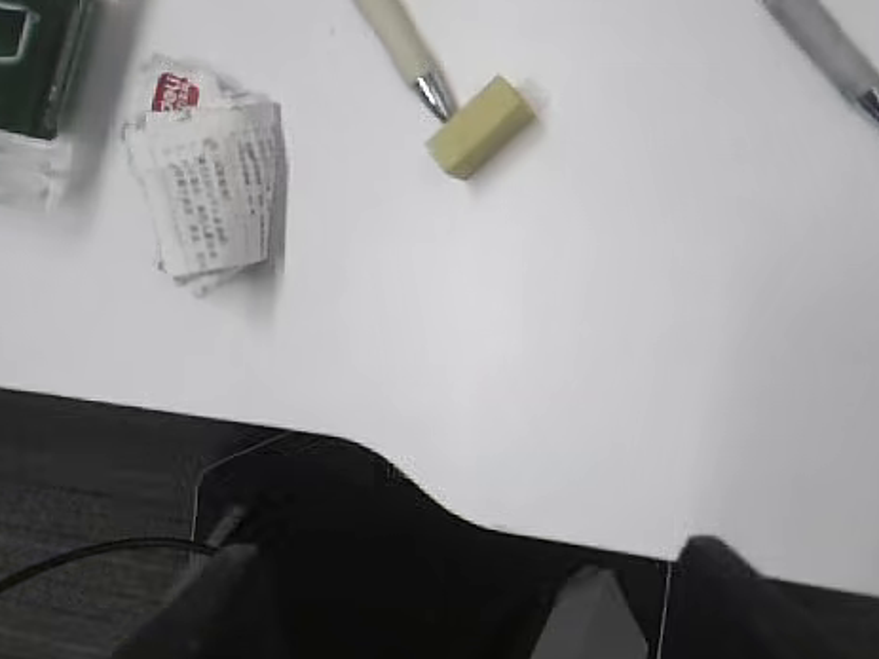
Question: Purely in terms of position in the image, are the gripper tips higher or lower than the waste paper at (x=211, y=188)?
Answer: lower

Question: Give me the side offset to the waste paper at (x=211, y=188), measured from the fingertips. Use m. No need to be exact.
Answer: 0.08 m left

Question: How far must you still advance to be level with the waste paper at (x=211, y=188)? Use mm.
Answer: approximately 203 mm

